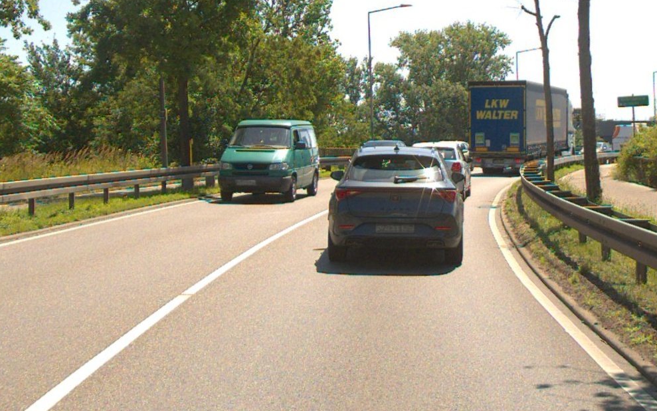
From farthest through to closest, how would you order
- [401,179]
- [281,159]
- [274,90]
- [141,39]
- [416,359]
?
[274,90] → [141,39] → [281,159] → [401,179] → [416,359]

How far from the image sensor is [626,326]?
855 centimetres

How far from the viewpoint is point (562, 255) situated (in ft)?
44.1

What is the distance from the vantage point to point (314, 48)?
51.6m

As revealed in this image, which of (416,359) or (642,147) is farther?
(642,147)

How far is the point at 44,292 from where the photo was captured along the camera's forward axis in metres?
10.9

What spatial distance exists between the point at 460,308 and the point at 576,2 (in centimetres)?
935

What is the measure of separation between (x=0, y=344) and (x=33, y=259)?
19.3ft

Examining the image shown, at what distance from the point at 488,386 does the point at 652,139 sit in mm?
25160

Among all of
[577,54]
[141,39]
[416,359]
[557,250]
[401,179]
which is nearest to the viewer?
[416,359]

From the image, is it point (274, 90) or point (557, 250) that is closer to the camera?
point (557, 250)

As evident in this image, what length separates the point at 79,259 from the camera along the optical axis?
14.0 metres

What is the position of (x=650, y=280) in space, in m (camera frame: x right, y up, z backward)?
(3.29, -0.72, -10.93)

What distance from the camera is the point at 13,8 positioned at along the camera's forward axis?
18.2 metres

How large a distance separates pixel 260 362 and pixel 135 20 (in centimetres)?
2179

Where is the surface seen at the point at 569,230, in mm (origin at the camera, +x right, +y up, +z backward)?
(3619, -354, -16080)

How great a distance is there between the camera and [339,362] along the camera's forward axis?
300 inches

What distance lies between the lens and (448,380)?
717 cm

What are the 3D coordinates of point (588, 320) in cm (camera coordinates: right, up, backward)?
(227, -95, -935)

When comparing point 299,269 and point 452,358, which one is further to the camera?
point 299,269

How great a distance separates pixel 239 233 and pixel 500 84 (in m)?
30.5

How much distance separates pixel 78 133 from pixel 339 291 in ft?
134

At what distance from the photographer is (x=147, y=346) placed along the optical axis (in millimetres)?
8159
